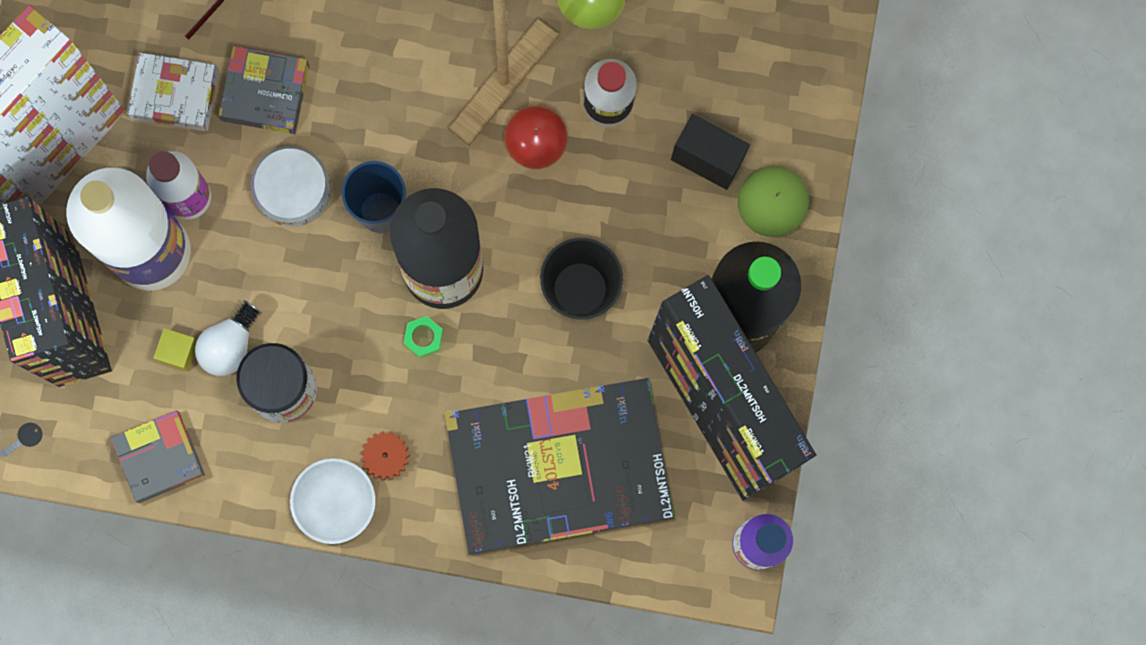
Prompt: How far from the camera would you say the surface at x=974, y=261 is?
Response: 10.7 ft.

Prompt: how far is the bottle at x=609, y=92 from the box at x=158, y=456 in real life
Response: 2.0 ft.

Prompt: How far does the surface at x=348, y=565 sit from the surface at x=474, y=109?
Response: 3.1 ft.

Prompt: How far does the camera sit from the box at x=158, y=456?
Response: 7.9 ft.

Prompt: depth of the cube at x=175, y=349
Response: 7.9 ft.

Prompt: Along the viewing direction, how far away is the surface at x=150, y=453?
Response: 7.9 ft.

